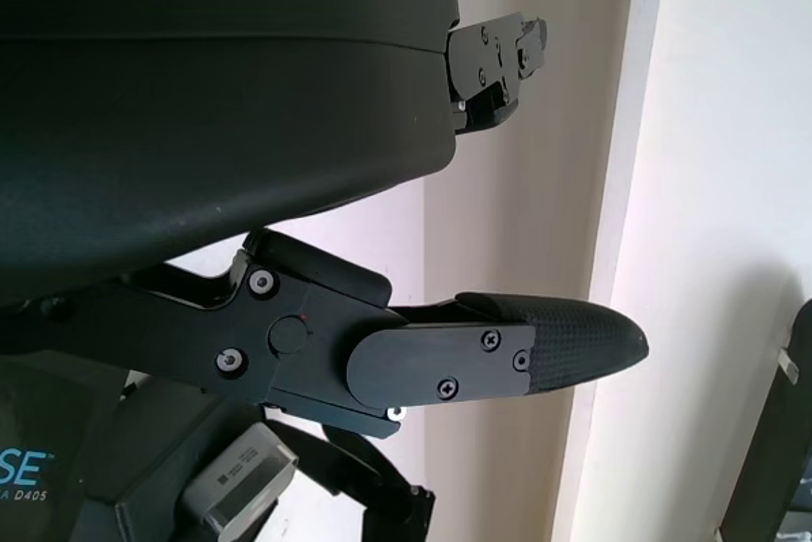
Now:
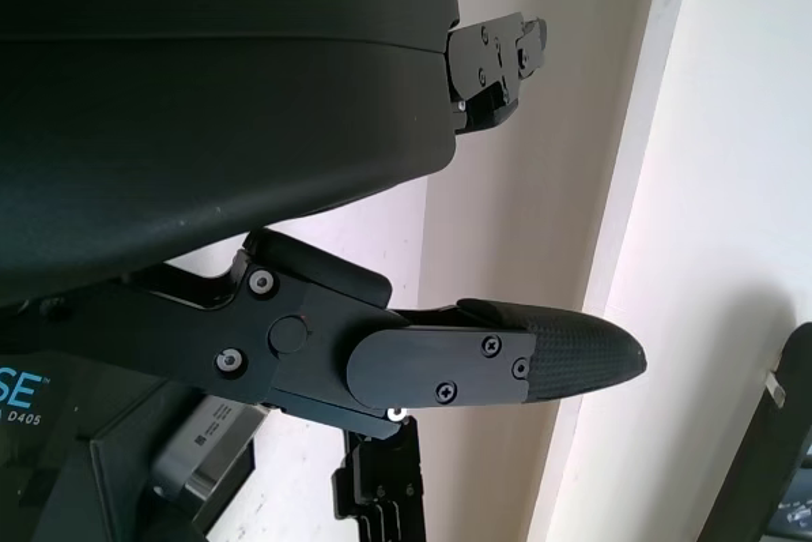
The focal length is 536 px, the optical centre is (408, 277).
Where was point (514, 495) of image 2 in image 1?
[536, 489]
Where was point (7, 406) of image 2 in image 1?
[13, 486]
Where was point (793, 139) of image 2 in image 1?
[785, 116]
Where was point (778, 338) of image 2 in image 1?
[787, 315]
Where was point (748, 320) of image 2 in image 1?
[755, 300]
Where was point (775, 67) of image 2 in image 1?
[761, 46]
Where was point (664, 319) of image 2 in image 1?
[670, 305]
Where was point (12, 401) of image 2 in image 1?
[18, 480]
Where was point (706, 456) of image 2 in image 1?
[724, 438]
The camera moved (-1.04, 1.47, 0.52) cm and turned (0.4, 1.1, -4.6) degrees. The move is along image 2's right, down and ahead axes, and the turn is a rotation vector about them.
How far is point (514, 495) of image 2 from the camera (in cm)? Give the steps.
Match in image 1: (536, 489)
Lens distortion: small
Without the rotation = (536, 489) rotated by (-0.4, -1.1, 4.6) degrees = (508, 502)
Disparity in y = 502 − 495 = 7 px, too small to triangulate
Estimated depth ≈ 90.7 cm
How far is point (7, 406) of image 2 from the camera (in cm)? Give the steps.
Match in image 1: (13, 486)
Lens distortion: small
Without the rotation = (13, 486) rotated by (-0.4, -1.1, 4.6) degrees = (-20, 460)
Disparity in y = 460 − 406 = 54 px
Pixels from centre = 460 − 277 = 183 px
Depth = (focal length × move down − pixels from centre × move ahead) / disparity = (536 × 1.47 − 183 × 0.52) / 54 = (787.92 − 95.16) / 54 = 692.76 / 54 = 12.8 cm
